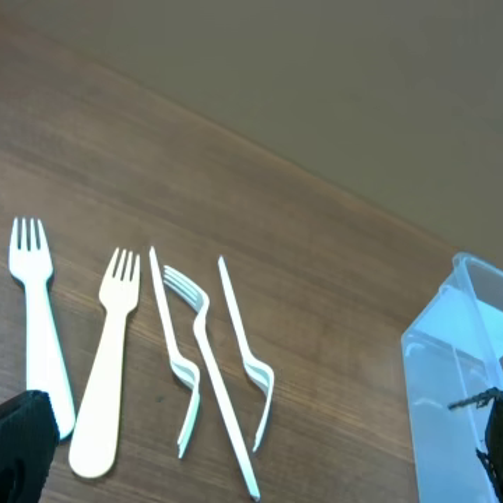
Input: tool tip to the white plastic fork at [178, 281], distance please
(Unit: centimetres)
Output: 26.4 centimeters
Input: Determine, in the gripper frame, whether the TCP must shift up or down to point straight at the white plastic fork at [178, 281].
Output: Down
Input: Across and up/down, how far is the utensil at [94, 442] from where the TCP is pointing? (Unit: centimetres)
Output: Left 9.2 centimeters, down 11.9 centimeters
